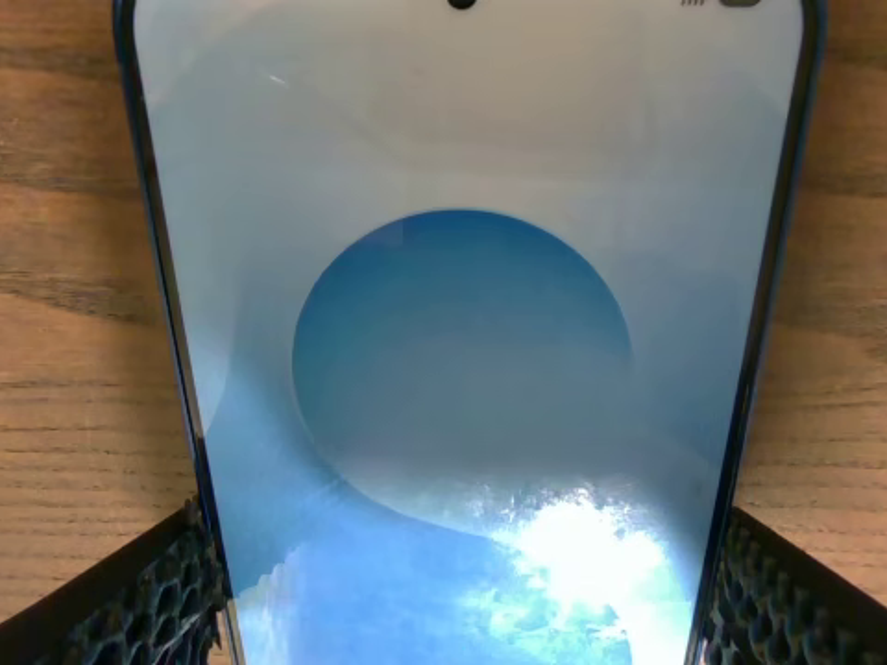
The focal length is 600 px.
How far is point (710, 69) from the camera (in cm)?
6.5
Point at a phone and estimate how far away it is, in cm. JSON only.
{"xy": [468, 183], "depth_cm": 7.0}
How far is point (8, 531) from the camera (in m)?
0.097
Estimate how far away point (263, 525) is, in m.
0.088
